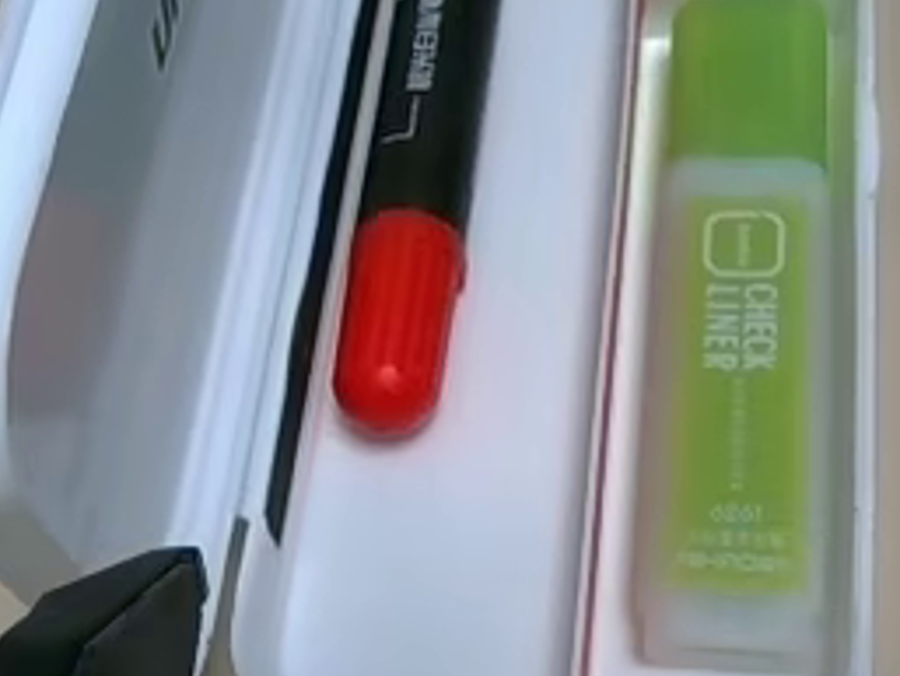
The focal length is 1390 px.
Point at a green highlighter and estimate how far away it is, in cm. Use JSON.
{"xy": [737, 499], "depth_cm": 19.5}
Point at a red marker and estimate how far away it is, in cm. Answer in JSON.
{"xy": [407, 253], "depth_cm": 21.0}
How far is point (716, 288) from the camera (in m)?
0.206
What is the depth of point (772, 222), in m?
0.209
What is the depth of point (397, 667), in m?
0.195
